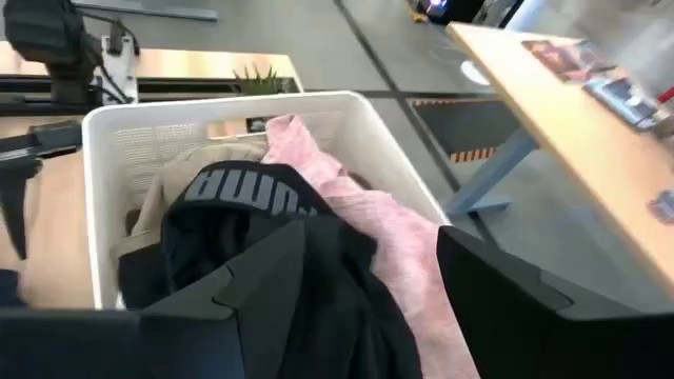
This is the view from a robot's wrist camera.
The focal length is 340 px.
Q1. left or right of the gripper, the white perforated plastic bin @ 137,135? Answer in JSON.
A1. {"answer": "left"}

